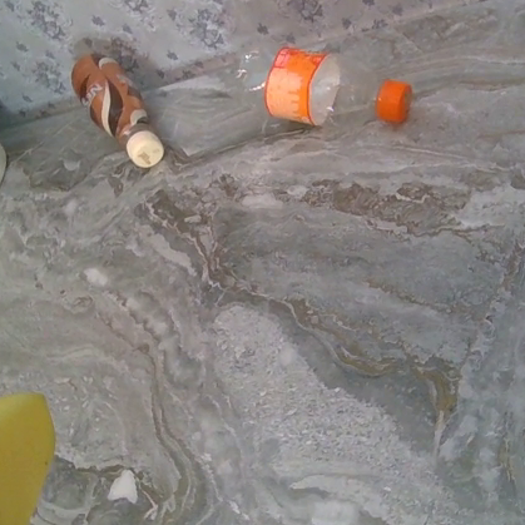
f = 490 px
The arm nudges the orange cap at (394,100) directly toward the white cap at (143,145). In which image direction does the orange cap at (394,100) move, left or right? Left.
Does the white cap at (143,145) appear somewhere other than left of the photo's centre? No.
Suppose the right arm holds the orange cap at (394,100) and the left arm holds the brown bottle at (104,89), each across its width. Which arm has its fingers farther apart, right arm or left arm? Left arm.
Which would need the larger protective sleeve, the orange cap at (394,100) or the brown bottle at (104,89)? The brown bottle.
